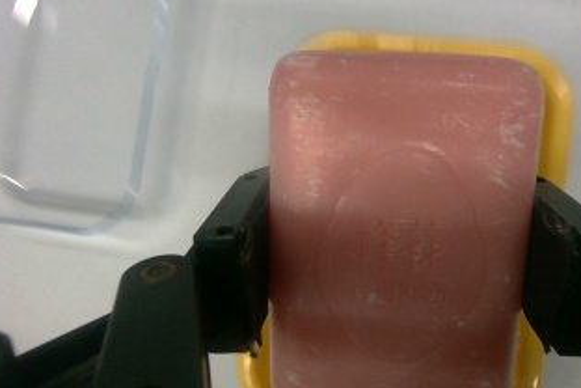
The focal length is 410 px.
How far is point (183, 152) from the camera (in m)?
0.183
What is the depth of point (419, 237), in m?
0.069
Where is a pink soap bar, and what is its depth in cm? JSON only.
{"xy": [406, 127], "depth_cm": 6.7}
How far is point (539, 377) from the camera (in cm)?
12.0
